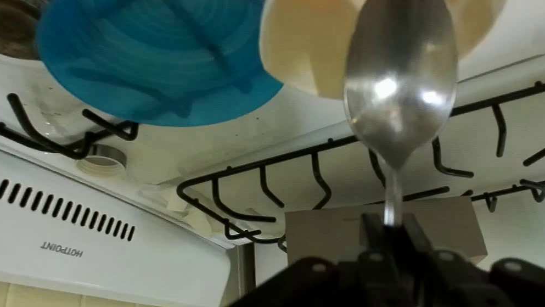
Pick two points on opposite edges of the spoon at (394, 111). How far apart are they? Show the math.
Real size ≈ 4.1 cm
Edge pixels: (345, 110), (449, 114)
Size in the image = √((449 − 345)² + (114 − 110)²) = 104 px
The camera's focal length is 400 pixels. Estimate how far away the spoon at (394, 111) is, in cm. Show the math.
Depth = focal length × real size ÷ size in the image = 400 × 4.1 ÷ 104 = 15.8 cm
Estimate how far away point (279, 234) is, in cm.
53.8
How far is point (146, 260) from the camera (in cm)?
51.6
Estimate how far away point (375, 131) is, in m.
0.163
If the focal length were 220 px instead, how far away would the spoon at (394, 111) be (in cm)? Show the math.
Depth = focal length × real size ÷ size in the image = 220 × 4.1 ÷ 104 = 8.7 cm
